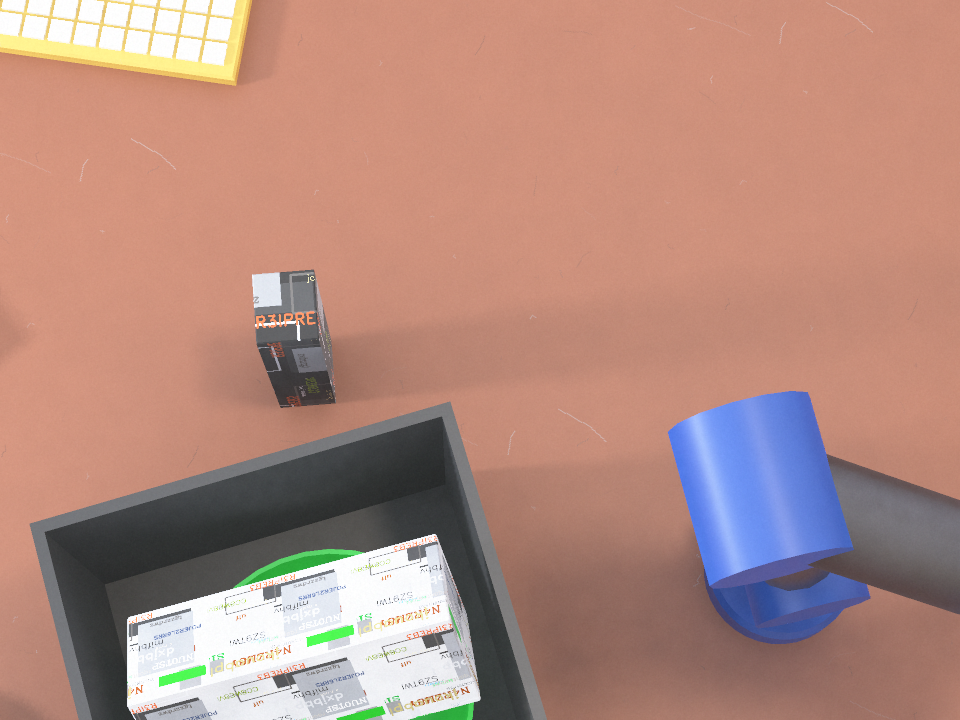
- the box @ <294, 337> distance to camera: 4.4 ft
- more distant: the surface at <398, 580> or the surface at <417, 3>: the surface at <417, 3>
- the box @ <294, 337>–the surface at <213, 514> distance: 0.4 ft
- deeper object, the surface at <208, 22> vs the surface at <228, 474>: the surface at <208, 22>
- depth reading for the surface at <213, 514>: 4.5 ft
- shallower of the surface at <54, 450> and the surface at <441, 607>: the surface at <441, 607>
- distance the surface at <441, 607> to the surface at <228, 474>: 0.5 ft
